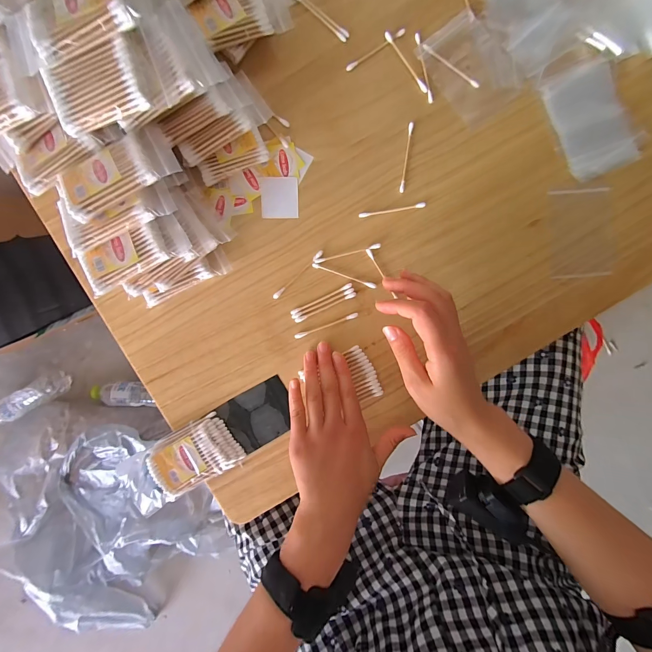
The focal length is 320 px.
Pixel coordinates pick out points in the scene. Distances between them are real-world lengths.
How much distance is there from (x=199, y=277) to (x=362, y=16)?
1.053ft

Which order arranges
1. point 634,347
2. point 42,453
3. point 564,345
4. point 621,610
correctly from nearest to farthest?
1. point 621,610
2. point 564,345
3. point 42,453
4. point 634,347

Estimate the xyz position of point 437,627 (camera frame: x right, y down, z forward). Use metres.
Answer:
(0.098, 0.265, 0.283)

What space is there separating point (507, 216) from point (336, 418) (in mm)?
282

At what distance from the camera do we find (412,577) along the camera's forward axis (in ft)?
1.086

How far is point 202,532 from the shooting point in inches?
29.13

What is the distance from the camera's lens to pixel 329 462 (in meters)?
0.299

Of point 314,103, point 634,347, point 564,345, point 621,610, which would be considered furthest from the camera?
point 634,347

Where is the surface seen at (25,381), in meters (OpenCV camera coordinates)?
(-0.812, 0.151, 0.868)

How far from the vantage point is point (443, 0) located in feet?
1.100

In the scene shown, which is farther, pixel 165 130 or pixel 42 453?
pixel 42 453

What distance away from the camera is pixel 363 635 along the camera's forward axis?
32.2cm

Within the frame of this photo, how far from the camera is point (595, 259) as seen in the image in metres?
0.353

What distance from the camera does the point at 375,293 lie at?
1.135 feet

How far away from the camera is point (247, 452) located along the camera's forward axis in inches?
13.84

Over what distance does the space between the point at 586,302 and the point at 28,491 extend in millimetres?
1186

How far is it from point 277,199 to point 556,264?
12.25 inches

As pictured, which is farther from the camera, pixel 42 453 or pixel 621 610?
pixel 42 453

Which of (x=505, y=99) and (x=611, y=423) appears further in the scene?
(x=611, y=423)

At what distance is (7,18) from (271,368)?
34.7 cm

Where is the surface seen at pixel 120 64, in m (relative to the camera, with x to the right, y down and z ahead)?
(-0.154, -0.195, 0.240)

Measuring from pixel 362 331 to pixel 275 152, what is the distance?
212 mm

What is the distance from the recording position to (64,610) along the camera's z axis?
2.571 feet
